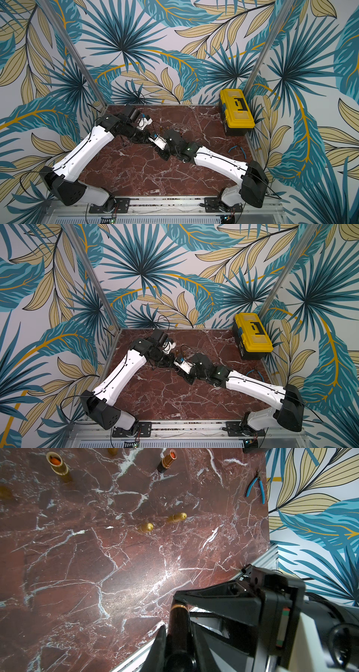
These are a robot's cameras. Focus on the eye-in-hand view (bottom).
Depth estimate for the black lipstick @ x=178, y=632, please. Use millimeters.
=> Depth: 86 mm.
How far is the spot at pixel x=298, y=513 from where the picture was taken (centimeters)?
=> Estimated at 54.0 cm.
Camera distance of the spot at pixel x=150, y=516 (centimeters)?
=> Somewhere near 30.8 cm.
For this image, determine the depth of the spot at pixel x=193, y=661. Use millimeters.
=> The depth is 69 mm.
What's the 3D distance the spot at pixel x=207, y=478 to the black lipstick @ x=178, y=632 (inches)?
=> They're about 16.2 in apart.
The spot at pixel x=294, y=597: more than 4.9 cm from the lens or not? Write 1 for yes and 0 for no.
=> 1
